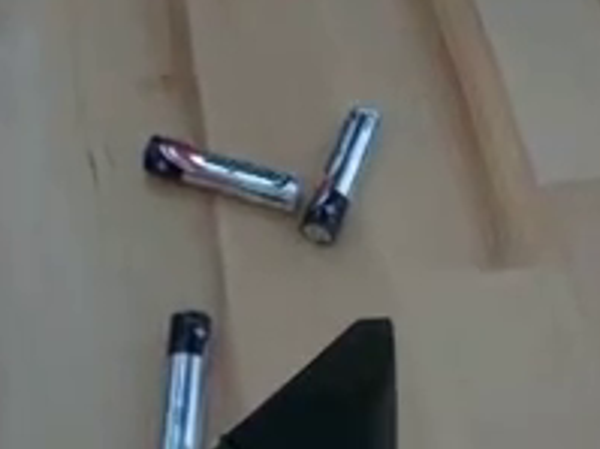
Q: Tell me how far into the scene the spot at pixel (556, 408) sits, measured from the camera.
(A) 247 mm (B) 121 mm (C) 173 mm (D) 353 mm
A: A
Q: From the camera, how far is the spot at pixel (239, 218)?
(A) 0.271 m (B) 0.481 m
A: A
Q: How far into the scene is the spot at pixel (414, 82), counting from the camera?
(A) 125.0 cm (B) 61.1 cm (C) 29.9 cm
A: C
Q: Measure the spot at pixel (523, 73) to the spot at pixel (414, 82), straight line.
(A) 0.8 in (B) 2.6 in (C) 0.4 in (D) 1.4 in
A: D
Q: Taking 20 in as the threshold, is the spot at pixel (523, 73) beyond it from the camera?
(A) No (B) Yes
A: A
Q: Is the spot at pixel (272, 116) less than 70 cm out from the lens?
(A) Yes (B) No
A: A
